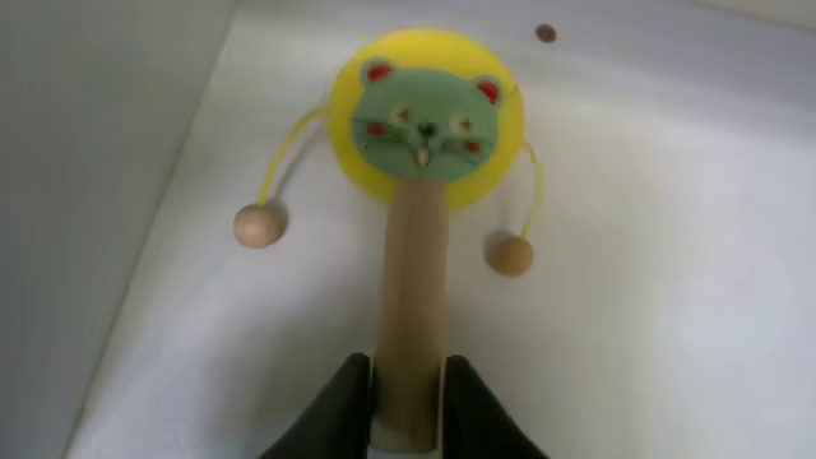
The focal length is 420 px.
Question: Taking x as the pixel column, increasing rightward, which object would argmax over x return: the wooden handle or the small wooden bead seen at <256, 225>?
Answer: the wooden handle

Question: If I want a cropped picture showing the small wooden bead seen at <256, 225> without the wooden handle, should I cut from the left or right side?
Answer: right

